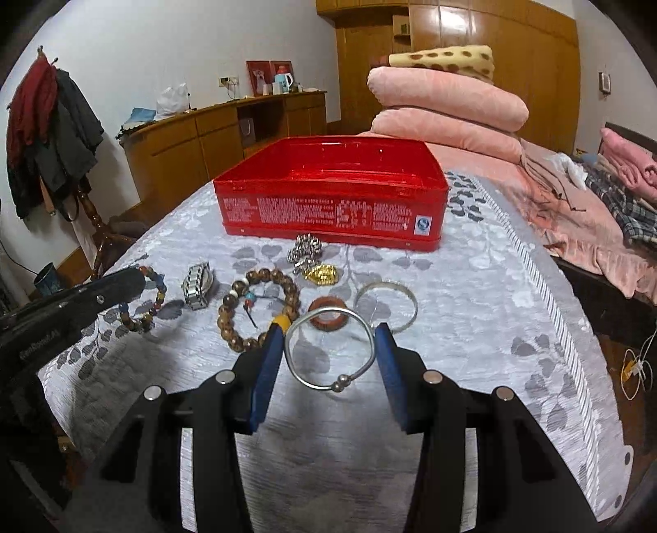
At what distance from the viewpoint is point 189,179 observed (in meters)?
1.416

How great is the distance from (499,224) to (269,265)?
0.944 ft

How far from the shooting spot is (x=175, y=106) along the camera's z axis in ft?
3.842

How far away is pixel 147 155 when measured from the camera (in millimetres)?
1114

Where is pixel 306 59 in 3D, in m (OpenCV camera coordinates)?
(-0.309, -2.749, 2.449)

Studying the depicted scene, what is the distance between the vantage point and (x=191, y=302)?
187 millimetres

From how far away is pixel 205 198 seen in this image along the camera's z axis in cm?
37.7

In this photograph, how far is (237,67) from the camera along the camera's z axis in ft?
5.705

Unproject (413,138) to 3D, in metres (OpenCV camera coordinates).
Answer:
(0.327, -0.507, 0.850)

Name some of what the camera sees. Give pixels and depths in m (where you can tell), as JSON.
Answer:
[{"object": "watch", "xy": [198, 285], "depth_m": 0.190}, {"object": "red tin", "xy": [333, 213], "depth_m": 0.234}, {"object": "silver bangle", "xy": [329, 349]}]

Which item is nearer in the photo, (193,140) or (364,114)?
(193,140)

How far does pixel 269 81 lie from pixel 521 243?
2913mm

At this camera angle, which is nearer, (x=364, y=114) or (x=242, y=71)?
(x=242, y=71)

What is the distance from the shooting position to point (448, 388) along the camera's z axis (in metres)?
0.070

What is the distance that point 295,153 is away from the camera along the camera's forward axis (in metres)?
0.418

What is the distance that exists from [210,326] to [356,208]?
0.162m

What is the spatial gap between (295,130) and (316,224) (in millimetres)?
2358

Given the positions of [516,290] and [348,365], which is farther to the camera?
[516,290]
